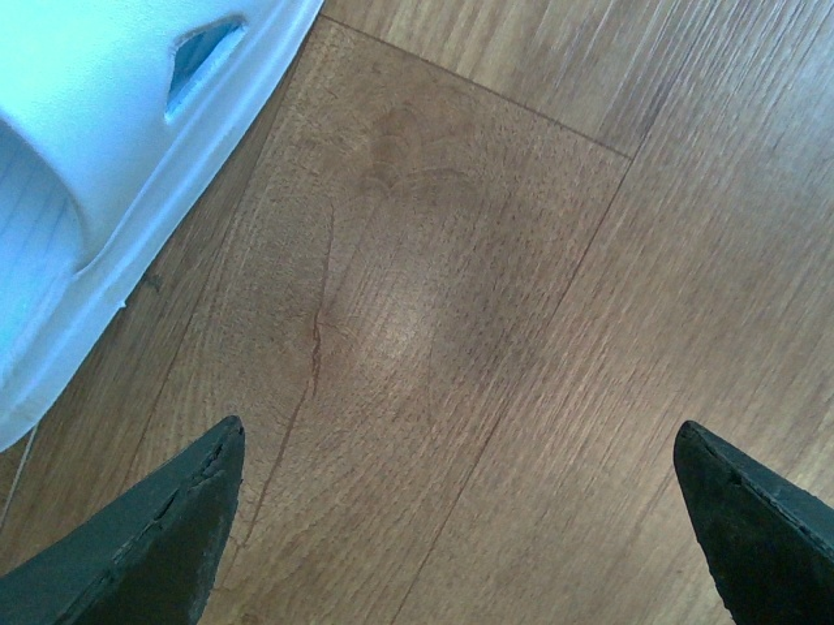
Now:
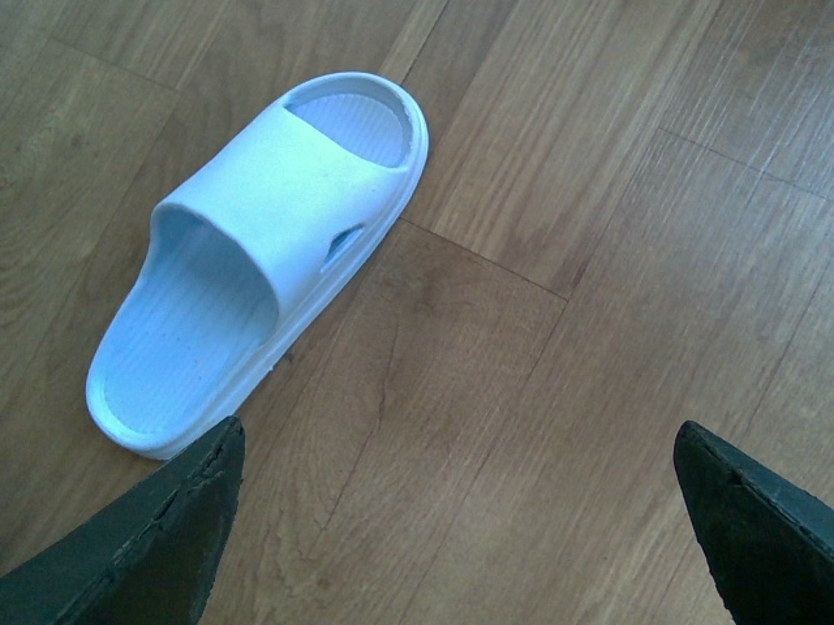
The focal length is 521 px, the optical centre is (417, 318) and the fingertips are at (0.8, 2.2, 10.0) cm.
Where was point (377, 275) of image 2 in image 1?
[291, 129]
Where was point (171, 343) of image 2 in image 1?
out of view
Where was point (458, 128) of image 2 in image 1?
out of view
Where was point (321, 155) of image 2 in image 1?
out of view
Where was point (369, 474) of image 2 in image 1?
[305, 464]
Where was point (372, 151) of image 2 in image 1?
out of view
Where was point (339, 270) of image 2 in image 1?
[212, 118]
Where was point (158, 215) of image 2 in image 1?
out of view
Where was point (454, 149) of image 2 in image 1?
out of view
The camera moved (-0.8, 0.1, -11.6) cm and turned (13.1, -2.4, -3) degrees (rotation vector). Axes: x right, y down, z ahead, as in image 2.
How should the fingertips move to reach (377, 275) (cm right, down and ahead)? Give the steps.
Same point in image 1: (291, 129)
Lens distortion: small
Without the rotation = (291, 129) rotated by (-13.1, 2.4, 3) degrees = (327, 251)
Shift in x = 327 − 377 = -50 px
Pixels from centre = 327 − 417 = -90 px
Depth = (focal length × move right − pixels from centre × move ahead) / shift = (521 × (-0.8) − (-90) × (-11.6)) / (-50) = (-416.8 − 1044) / (-50) = -1460.8 / (-50) = 29.2 cm
Right of the camera = (x − centre x) × depth / focal length = (377 − 417) × 29.2 / 521 = -2.2 cm
Down from the camera = (y − centre y) × depth / focal length = (275 − 318) × 29.2 / 521 = -2.4 cm
Offset = (right, down, depth) − fingertips = (-2.2, -2.4, 29.2) − (0.8, 2.2, 10.0) = (-3.0, -4.6, 19.2) cm
Between the fingers? no
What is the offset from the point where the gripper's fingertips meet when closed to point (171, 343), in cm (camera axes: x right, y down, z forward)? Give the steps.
Same point in image 1: out of view, so can't triangulate
Depth by eye ≈ 28.2 cm
Right of the camera = (x − centre x) × depth / focal length = (171 − 417) × 28.2 / 521 = -13.3 cm
Down from the camera = (y − centre y) × depth / focal length = (343 − 318) × 28.2 / 521 = 1.4 cm
Offset = (right, down, depth) − fingertips = (-13.3, 1.4, 28.2) − (0.8, 2.2, 10.0) = (-14.1, -0.8, 18.2) cm
Between the fingers? no
